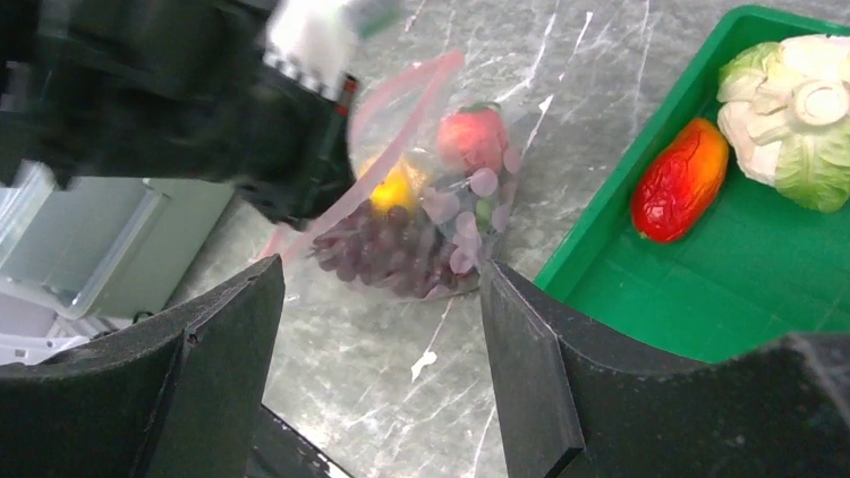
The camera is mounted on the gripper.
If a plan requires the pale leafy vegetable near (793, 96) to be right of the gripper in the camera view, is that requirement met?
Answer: yes
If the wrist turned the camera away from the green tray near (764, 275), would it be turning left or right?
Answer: left
